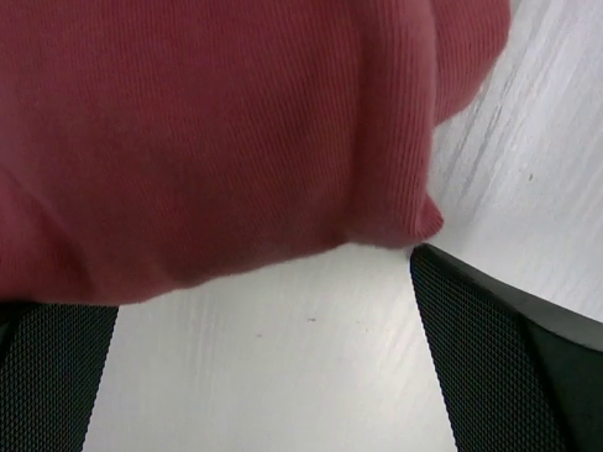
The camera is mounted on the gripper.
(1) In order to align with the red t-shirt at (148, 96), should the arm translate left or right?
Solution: I'm going with left.
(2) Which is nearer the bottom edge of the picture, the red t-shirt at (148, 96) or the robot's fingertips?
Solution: The robot's fingertips are closer to the bottom edge than the red t-shirt at (148, 96).
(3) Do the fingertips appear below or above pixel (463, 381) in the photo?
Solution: In the photo, the fingertips are above pixel (463, 381).
